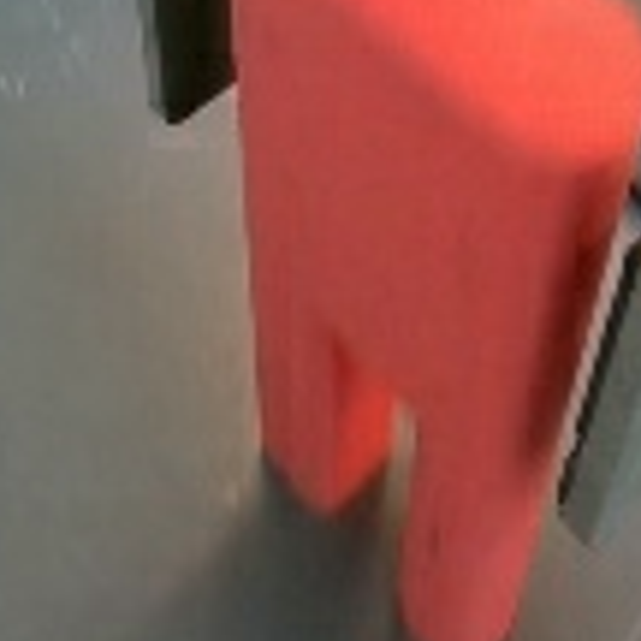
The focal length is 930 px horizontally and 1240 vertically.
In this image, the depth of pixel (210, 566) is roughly 19.2 cm.
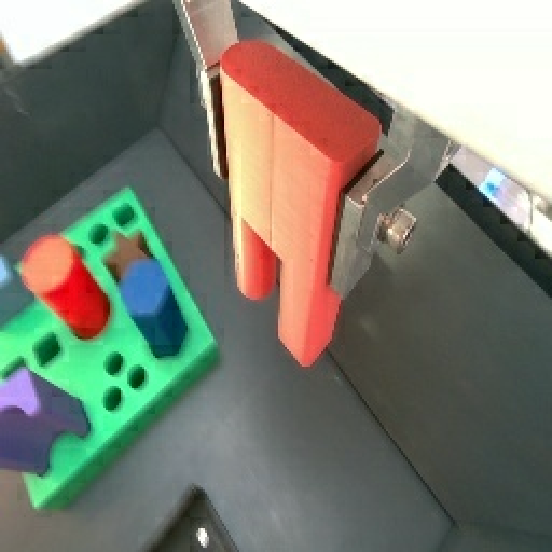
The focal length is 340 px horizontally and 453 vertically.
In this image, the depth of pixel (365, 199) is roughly 10.2 cm.
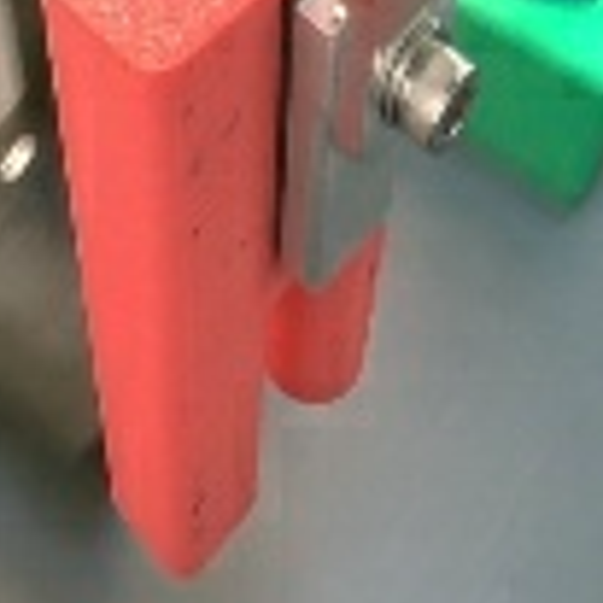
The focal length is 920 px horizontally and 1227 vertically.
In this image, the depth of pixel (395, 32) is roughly 11.5 cm.
